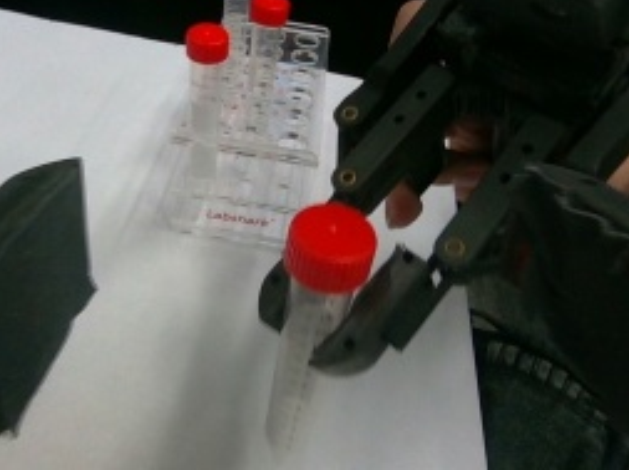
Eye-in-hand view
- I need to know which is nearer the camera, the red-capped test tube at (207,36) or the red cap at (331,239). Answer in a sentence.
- From the camera's viewpoint, the closer of the red-capped test tube at (207,36) and the red cap at (331,239) is the red cap.
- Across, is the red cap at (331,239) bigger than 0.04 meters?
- No.
